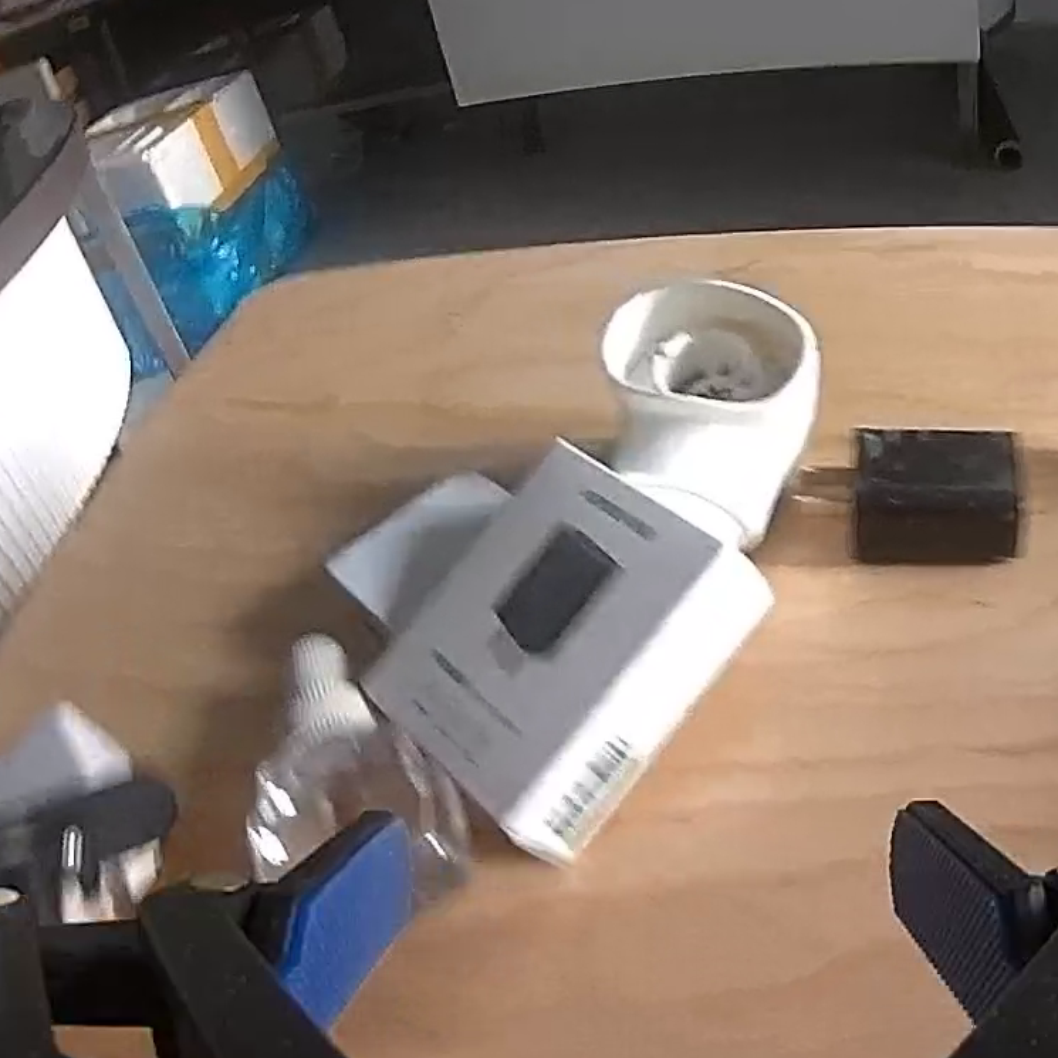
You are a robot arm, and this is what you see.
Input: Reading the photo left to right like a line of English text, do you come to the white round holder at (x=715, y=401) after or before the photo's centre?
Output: after
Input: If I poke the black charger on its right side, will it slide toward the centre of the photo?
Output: yes
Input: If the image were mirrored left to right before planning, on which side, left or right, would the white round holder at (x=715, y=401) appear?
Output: left
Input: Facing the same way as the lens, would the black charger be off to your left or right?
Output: right
